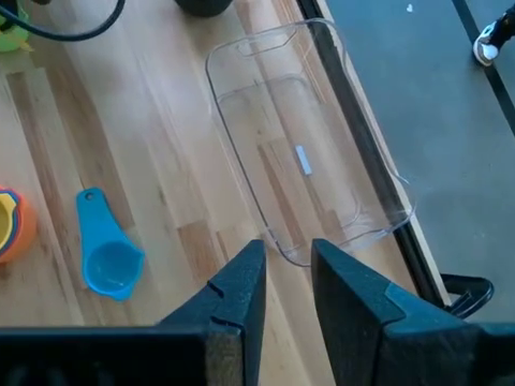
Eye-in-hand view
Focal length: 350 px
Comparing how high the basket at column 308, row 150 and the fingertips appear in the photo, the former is higher.
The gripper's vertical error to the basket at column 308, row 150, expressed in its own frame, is 2 inches down.
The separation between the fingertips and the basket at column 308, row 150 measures 15 inches.
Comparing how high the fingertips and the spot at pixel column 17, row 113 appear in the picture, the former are lower.
